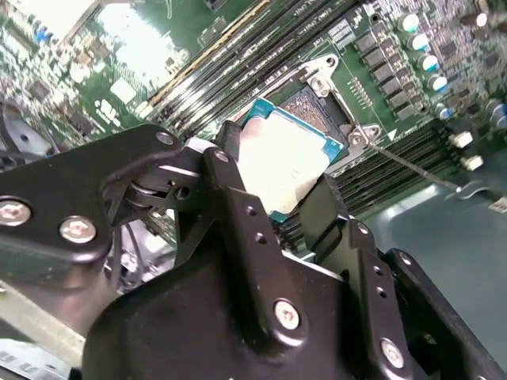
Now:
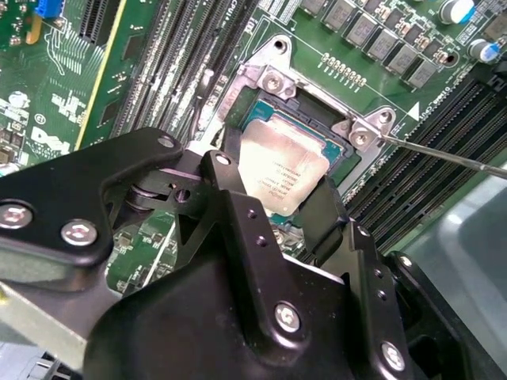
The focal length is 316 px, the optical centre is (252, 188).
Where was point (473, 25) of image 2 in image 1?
[441, 94]
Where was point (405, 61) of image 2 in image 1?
[399, 101]
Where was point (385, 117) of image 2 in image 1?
[373, 131]
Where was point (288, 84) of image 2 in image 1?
[326, 87]
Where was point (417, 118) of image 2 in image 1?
[391, 139]
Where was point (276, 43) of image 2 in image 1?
[328, 59]
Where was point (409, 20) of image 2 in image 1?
[409, 77]
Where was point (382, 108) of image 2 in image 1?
[374, 125]
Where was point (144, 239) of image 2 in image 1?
hidden
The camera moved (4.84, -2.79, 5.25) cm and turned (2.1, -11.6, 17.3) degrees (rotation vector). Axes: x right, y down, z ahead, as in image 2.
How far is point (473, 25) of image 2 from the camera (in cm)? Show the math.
Match in image 1: (441, 94)
Lens distortion: small
Corrected for the turn = (441, 94) rotated by (-2.1, 11.6, -17.3) degrees = (494, 25)
Parallax in x = 494 - 473 = 21 px
Pixels from centre = 494 - 252 = 242 px
Depth = (focal length * move right - pixels from centre * move ahead) / parallax = (316 * 4.84 - 242 * 5.25) / 21 = (1529.44 - 1270.5) / 21 = 258.94 / 21 = 12.3 cm
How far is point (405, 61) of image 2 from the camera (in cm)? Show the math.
Match in image 1: (399, 101)
Lens distortion: small
Corrected for the turn = (399, 101) rotated by (-2.1, 11.6, -17.3) degrees = (446, 50)
Parallax in x = 446 - 405 = 41 px
Pixels from centre = 446 - 252 = 194 px
Depth = (focal length * move right - pixels from centre * move ahead) / parallax = (316 * 4.84 - 194 * 5.25) / 41 = (1529.44 - 1018.5) / 41 = 510.94 / 41 = 12.5 cm
